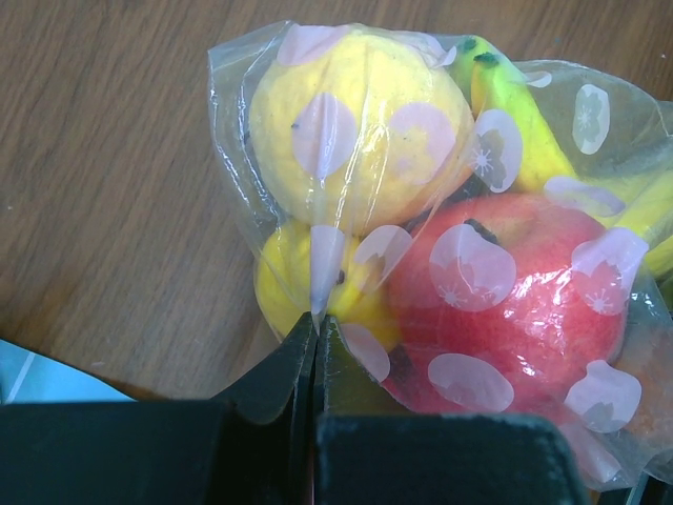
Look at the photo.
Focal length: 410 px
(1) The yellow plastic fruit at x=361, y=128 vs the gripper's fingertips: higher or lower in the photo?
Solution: The yellow plastic fruit at x=361, y=128 is higher in the photo.
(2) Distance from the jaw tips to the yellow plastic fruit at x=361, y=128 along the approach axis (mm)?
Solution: 43 mm forward.
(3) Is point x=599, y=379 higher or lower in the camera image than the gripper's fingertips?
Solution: Point x=599, y=379 is lower in the camera image.
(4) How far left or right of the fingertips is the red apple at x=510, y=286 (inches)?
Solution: My estimate is 2.5 in right.
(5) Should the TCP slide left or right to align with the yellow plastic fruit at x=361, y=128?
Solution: Pretty sure it's right.
